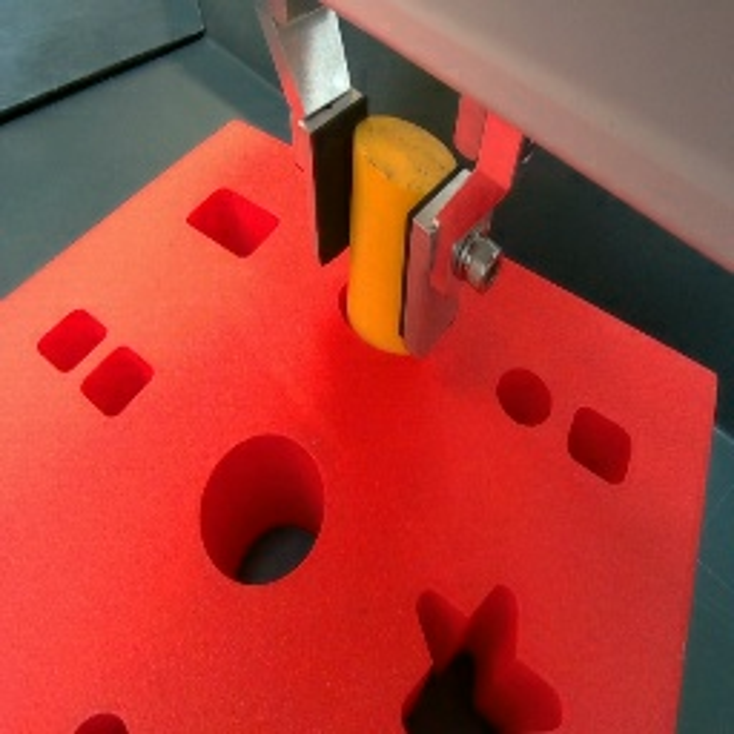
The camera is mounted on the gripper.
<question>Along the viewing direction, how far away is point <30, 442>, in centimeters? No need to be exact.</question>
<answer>13 cm from the camera.</answer>
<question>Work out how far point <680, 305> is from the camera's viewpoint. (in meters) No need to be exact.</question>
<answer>0.20 m or so.</answer>
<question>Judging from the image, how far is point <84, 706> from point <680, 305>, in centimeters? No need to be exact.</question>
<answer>Straight line: 25 cm.</answer>
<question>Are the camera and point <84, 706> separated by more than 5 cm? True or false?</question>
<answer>true</answer>
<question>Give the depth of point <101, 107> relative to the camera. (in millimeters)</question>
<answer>Maybe 333 mm.</answer>
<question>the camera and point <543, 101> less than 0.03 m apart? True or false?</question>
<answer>false</answer>
